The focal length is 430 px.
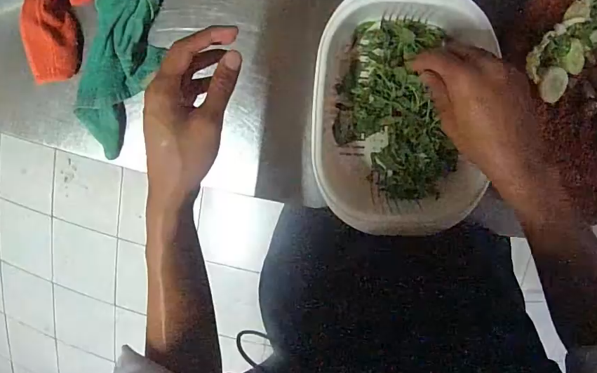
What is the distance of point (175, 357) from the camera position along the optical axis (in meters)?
0.370

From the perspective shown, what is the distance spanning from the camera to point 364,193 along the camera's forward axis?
1.646 feet

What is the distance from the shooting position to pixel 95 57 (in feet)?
1.629

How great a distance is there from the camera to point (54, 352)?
1599 mm

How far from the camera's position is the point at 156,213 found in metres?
0.339

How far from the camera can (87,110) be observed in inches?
20.51

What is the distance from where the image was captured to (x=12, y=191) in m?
1.474

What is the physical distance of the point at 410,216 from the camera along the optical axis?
44.7 centimetres

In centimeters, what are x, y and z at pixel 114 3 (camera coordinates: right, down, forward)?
(-23.6, -22.6, 47.8)

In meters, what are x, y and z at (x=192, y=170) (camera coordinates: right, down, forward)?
(-0.083, -0.011, 0.335)

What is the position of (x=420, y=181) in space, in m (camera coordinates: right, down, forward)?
(0.144, -0.003, 0.499)

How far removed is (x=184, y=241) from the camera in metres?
0.362
